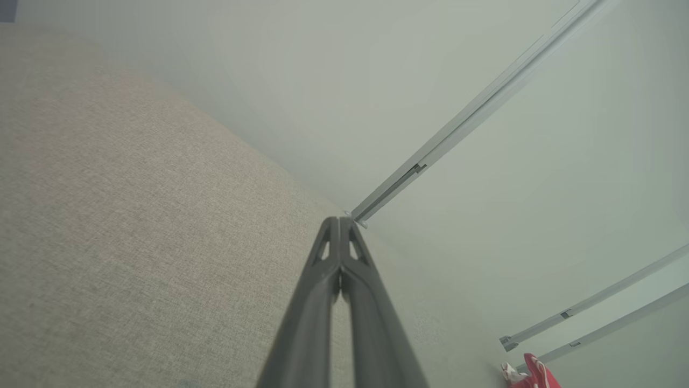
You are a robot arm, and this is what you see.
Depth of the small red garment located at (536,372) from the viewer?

I'd estimate 41.2 centimeters.

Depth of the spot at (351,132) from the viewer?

I'd estimate 69.0 centimeters.

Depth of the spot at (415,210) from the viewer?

I'd estimate 83.4 centimeters.

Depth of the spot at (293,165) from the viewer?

I'd estimate 72.8 centimeters.

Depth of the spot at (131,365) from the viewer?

I'd estimate 14.2 centimeters.

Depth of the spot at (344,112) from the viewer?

I'd estimate 66.2 centimeters.

